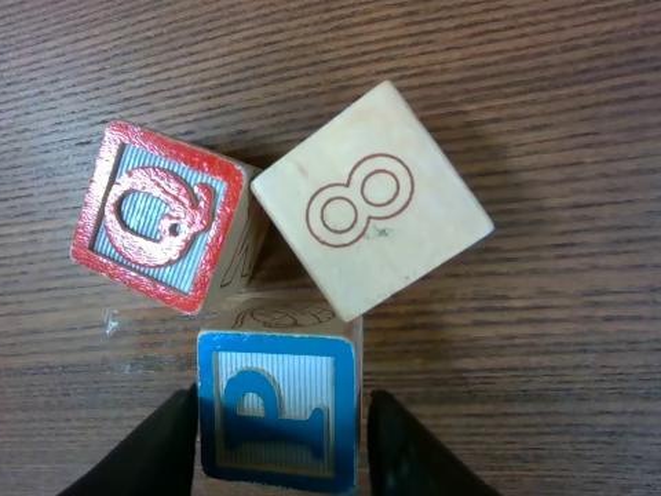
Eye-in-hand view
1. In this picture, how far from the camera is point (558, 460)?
10.6cm
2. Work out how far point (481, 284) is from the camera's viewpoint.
10.4cm
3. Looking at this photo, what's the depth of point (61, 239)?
11.5cm
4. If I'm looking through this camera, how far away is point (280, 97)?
10.5cm
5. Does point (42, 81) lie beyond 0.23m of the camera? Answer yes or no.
No
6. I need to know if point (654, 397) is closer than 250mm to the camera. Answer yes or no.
Yes
